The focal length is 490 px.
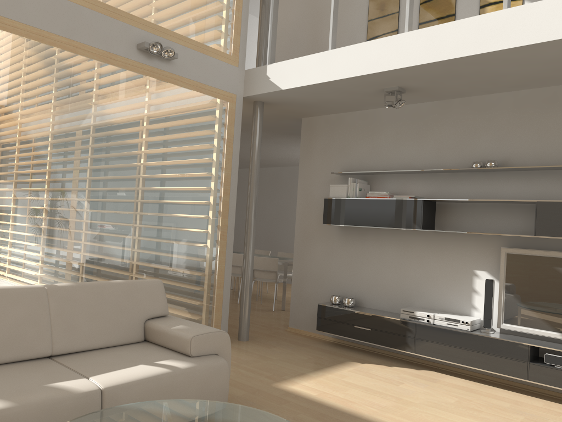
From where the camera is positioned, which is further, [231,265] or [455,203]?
[231,265]

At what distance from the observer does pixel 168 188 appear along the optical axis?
4.67m

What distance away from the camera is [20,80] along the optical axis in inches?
144

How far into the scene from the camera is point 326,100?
529 centimetres

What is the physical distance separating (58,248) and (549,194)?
13.8ft

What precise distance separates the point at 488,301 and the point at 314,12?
160 inches

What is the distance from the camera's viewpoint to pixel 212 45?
503cm

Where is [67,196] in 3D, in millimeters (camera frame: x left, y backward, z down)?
(1731, -3940, -113)

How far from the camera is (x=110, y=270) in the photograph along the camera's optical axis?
424 centimetres

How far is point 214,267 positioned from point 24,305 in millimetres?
2381

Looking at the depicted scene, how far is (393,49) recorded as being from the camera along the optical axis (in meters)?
4.17

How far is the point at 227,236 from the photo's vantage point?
5254 mm

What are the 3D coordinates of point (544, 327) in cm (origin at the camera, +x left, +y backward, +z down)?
(-226, -417, 100)

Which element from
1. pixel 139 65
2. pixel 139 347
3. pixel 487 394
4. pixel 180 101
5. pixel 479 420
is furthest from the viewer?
pixel 180 101

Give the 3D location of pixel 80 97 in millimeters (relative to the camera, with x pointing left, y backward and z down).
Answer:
(1649, -4000, -932)

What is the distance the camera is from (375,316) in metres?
5.02

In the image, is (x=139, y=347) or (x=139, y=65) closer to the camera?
(x=139, y=347)

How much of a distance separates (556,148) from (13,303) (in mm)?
4378

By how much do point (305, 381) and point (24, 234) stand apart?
8.36 feet

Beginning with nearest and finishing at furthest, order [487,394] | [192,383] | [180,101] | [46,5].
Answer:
[192,383] → [46,5] → [487,394] → [180,101]

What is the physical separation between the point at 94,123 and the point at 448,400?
3.69 meters

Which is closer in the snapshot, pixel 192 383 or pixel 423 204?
pixel 192 383

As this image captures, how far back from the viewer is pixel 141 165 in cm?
444
